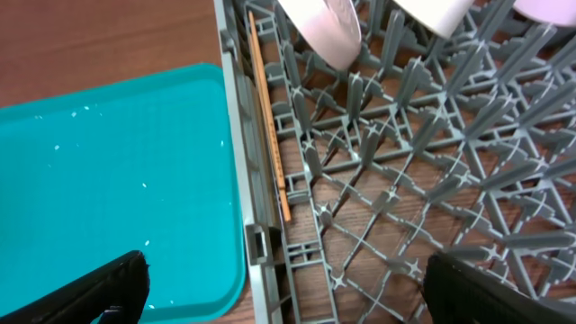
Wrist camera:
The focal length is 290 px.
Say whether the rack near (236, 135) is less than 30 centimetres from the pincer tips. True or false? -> True
